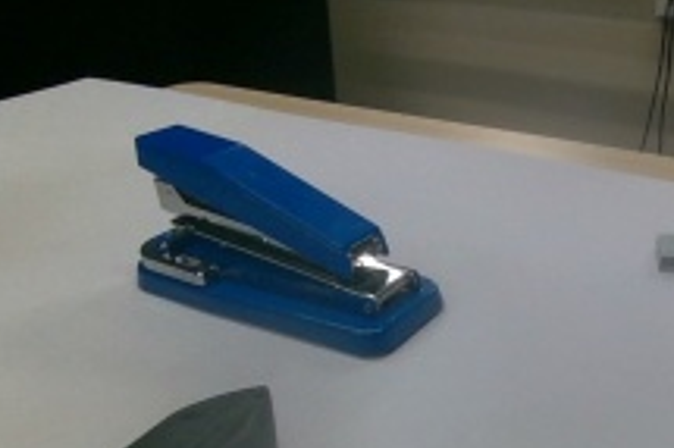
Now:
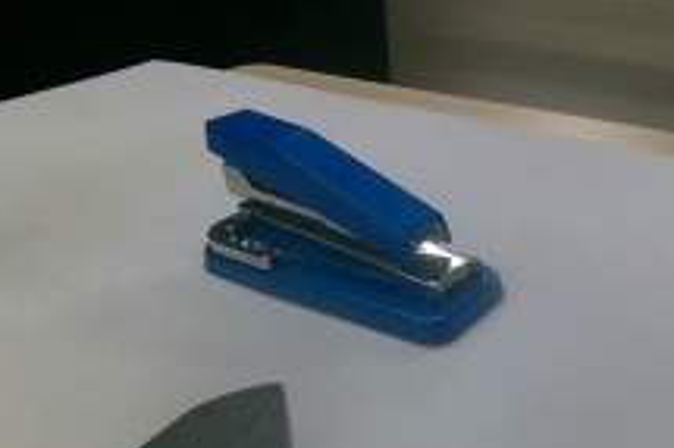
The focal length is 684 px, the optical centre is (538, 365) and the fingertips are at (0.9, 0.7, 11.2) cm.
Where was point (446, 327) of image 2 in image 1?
[385, 339]
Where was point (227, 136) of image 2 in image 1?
[158, 151]
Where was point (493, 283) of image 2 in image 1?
[432, 294]
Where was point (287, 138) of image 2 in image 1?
[221, 154]
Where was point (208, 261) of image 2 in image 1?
[140, 278]
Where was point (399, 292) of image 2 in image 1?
[337, 305]
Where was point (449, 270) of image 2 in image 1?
[388, 283]
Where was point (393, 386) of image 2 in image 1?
[335, 398]
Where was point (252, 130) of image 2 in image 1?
[184, 145]
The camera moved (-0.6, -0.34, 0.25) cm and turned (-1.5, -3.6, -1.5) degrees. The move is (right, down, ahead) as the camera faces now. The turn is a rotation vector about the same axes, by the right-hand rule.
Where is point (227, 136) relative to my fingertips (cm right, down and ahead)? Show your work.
Match in image 1: (158, 151)
Lens distortion: small
Without the rotation = (158, 151) rotated by (1.5, 3.6, 1.5) degrees = (215, 129)
Parallax in x = 215 - 227 = -12 px
Pixels from centre = 215 - 538 = -323 px
Depth = (focal length × move right - pixels from centre × move ahead) / parallax = (684 × (-0.6) - (-323) × 0.25) / (-12) = (-410.4 - (-80.75)) / (-12) = -329.65 / (-12) = 27.5 cm
Right of the camera ≈ -12.6 cm
Down from the camera ≈ -9.3 cm
From the fingertips = (right, down, depth) - fingertips = (-12.6, -9.3, 27.5) - (0.9, 0.7, 11.2) = (-13.5, -10.0, 16.3) cm
Would the fingertips close on that exact spot? no
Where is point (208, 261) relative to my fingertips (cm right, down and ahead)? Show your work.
Match in image 1: (140, 278)
Lens distortion: small, but the parallax is too slight for a reliable depth
Depth by eye ≈ 29.5 cm
Right of the camera = (x - centre x) × depth / focal length = (208 - 538) × 29.5 / 684 = -14.2 cm
Down from the camera = (y - centre y) × depth / focal length = (261 - 365) × 29.5 / 684 = -4.5 cm
From the fingertips = (right, down, depth) - fingertips = (-14.2, -4.5, 29.5) - (0.9, 0.7, 11.2) = (-15.1, -5.2, 18.3) cm
Would the fingertips close on that exact spot? no
